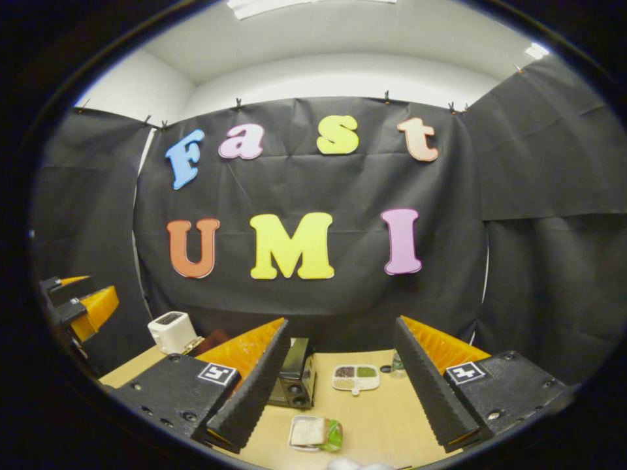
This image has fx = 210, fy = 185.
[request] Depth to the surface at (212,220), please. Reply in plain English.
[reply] Estimated at 86.4 cm.
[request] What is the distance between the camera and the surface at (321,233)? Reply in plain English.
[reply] It's roughly 84.6 cm from the lens.
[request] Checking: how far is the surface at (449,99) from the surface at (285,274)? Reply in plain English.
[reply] That's roughly 150.6 cm.
